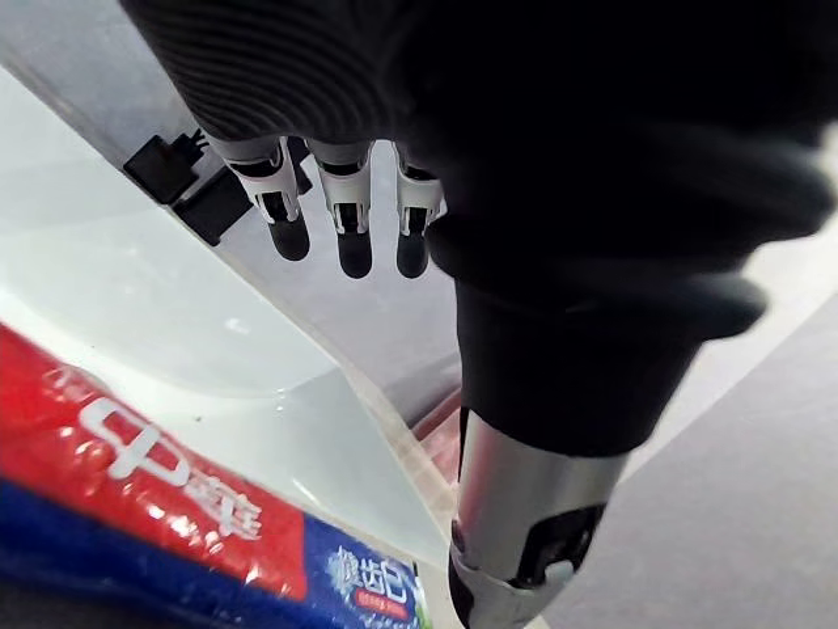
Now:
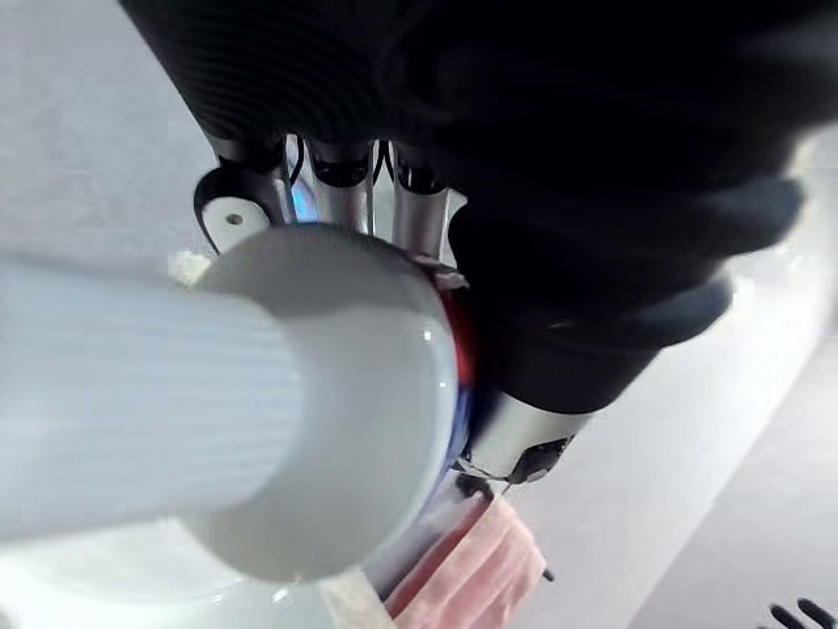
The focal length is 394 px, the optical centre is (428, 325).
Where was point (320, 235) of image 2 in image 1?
moved
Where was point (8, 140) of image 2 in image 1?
out of view
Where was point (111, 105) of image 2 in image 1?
out of view
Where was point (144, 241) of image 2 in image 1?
hidden
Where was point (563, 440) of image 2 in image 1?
on the gripper
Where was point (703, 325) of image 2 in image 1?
on the gripper
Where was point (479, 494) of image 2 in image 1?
hidden
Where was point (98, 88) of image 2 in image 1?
out of view
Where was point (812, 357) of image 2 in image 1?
out of view
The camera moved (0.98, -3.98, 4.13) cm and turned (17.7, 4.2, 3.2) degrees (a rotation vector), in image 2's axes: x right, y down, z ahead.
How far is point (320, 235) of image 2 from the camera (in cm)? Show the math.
Match in image 1: it moved, so can't triangulate
Estimated depth: about 6.7 cm
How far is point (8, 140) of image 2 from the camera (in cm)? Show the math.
Match in image 1: out of view, so can't triangulate
Estimated depth: about 31.2 cm
